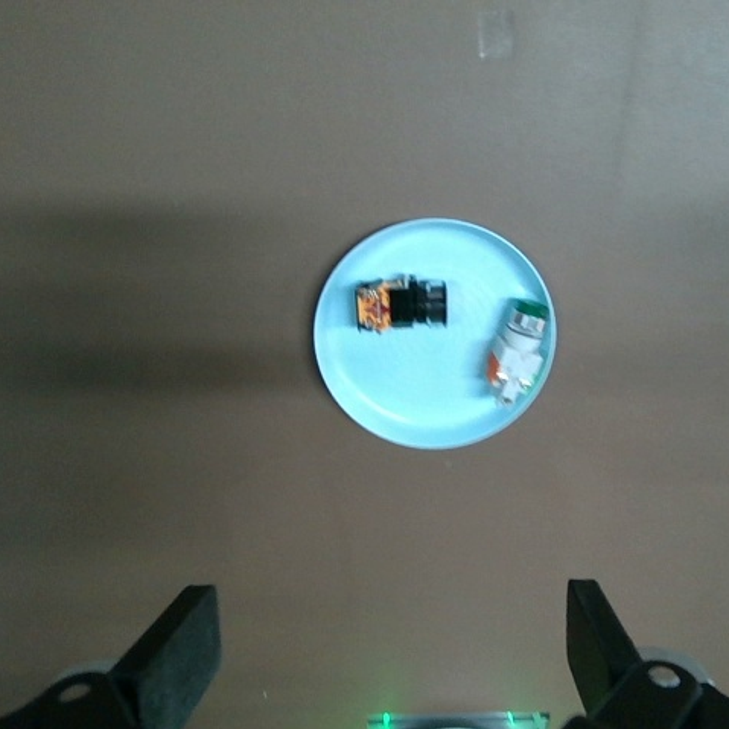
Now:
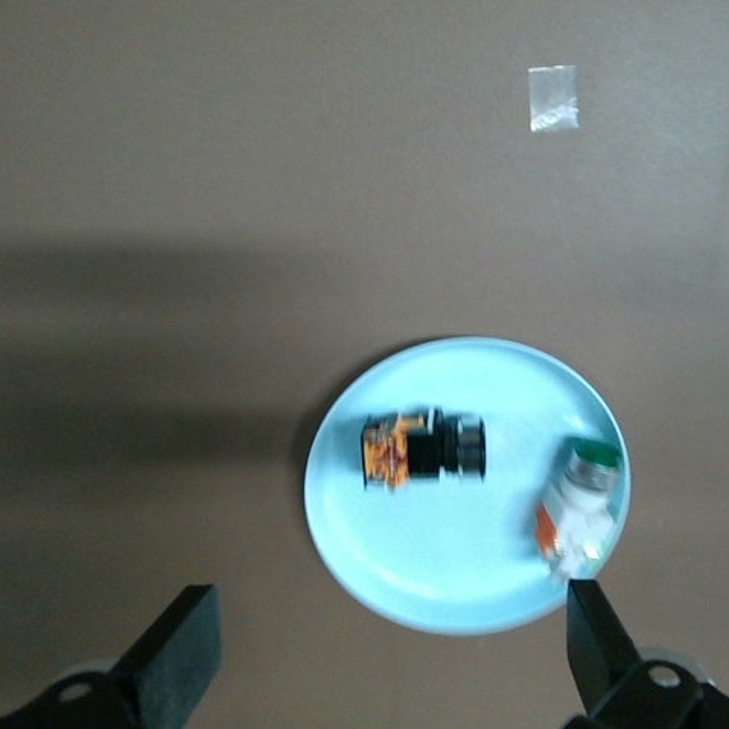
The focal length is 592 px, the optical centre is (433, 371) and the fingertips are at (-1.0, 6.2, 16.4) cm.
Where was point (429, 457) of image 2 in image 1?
[405, 309]
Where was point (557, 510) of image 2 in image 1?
[500, 350]
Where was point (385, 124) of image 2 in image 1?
[371, 54]
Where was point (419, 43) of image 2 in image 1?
out of view
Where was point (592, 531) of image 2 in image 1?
[526, 365]
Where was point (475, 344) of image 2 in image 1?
[439, 224]
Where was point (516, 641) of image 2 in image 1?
[472, 459]
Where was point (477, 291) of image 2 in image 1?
[440, 184]
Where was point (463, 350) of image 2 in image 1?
[430, 229]
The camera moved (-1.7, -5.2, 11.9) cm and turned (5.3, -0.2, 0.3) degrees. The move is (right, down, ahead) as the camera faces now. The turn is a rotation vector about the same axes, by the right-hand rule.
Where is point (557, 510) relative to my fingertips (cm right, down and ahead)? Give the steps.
Match in image 1: (500, 350)
Lens distortion: small
Without the rotation = (500, 350) rotated by (-5.3, 0.2, -0.3) degrees = (502, 404)
Parallax in y = 404 - 510 = -106 px
Pixels from centre = 404 - 371 = 33 px
Depth = (focal length × move down - pixels from centre × move ahead) / parallax = (592 × (-5.2) - 33 × 11.9) / (-106) = (-3078.4 - 392.7) / (-106) = -3471.1 / (-106) = 32.7 cm
Right of the camera = (x - centre x) × depth / focal length = (557 - 433) × 32.7 / 592 = 6.8 cm
Down from the camera = (y - centre y) × depth / focal length = (510 - 371) × 32.7 / 592 = 7.7 cm
Offset = (right, down, depth) - fingertips = (6.8, 7.7, 32.7) - (-1.0, 6.2, 16.4) = (7.8, 1.5, 16.3) cm
If I closed now, would that point be between the fingertips? no
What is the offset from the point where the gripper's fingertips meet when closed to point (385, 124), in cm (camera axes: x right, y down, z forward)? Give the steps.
Match in image 1: (371, 54)
Lens distortion: small, but the shift is too small to rely on once the turn is undone
Depth ≈ 29.0 cm
Right of the camera = (x - centre x) × depth / focal length = (385 - 433) × 29.0 / 592 = -2.4 cm
Down from the camera = (y - centre y) × depth / focal length = (124 - 371) × 29.0 / 592 = -12.1 cm
Offset = (right, down, depth) - fingertips = (-2.4, -12.1, 29.0) - (-1.0, 6.2, 16.4) = (-1.4, -18.3, 12.6) cm
If I closed now, would that point be between the fingertips? no
